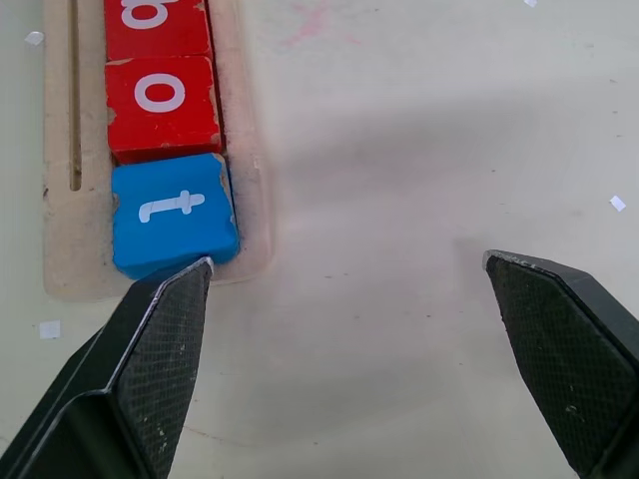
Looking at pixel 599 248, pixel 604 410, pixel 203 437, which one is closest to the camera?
pixel 604 410

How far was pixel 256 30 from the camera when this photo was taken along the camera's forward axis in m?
0.136

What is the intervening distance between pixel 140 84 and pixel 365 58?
0.248ft

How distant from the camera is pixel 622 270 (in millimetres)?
119

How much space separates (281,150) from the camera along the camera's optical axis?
0.401ft

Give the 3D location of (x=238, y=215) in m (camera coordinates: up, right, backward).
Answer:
(0.007, -0.022, -0.114)

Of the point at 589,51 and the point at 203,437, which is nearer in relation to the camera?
the point at 203,437

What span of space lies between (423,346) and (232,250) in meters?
0.058

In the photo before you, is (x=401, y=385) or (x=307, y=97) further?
(x=307, y=97)

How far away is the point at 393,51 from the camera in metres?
0.140

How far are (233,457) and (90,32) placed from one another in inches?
5.35

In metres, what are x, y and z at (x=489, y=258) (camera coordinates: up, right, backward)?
(-0.005, 0.048, -0.107)

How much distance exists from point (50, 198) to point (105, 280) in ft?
0.100

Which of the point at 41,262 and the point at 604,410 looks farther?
the point at 41,262

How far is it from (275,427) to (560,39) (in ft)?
0.554

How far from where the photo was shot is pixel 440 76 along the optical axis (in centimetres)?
13.8

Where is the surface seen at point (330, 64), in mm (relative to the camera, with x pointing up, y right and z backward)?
(61, 5, -136)

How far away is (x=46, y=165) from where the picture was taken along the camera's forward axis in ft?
0.373

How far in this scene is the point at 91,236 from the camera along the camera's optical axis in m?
0.108

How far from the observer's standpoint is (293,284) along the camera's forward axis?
0.110m

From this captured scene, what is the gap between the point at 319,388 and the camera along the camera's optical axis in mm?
103

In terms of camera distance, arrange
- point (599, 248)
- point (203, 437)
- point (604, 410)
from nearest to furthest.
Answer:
point (604, 410) < point (203, 437) < point (599, 248)

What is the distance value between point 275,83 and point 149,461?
11.2 centimetres
